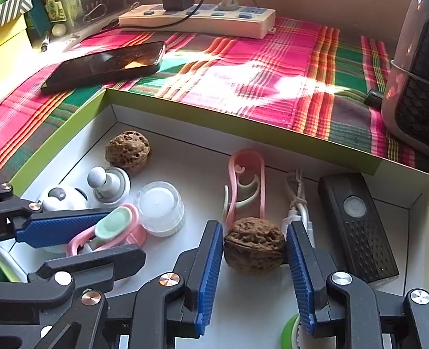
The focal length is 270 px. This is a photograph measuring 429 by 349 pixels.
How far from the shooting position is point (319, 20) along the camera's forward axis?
37.6cm

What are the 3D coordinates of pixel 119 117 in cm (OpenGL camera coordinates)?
(-8.0, 4.6, -20.8)

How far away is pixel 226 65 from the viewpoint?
0.264 metres

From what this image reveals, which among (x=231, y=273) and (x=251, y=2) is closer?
(x=231, y=273)

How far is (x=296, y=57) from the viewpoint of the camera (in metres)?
0.276

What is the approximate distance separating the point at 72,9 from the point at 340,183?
22.28 inches

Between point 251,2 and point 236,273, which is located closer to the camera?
point 236,273

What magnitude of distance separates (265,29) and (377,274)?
320 millimetres

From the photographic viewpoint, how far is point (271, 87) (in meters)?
0.232

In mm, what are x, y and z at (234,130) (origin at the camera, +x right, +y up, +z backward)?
(12, 27, -161)

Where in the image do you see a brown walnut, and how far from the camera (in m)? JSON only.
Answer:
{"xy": [254, 250], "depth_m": 0.112}

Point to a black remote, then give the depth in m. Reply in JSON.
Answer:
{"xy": [357, 222], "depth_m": 0.115}

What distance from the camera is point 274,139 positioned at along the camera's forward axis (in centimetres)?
15.0

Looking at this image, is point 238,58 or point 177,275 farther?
point 238,58

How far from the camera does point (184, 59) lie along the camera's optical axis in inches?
11.00

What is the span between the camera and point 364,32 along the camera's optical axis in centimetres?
34.8

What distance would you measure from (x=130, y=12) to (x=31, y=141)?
0.965 ft

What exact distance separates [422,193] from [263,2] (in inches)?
16.98

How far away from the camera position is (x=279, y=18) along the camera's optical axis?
375 mm
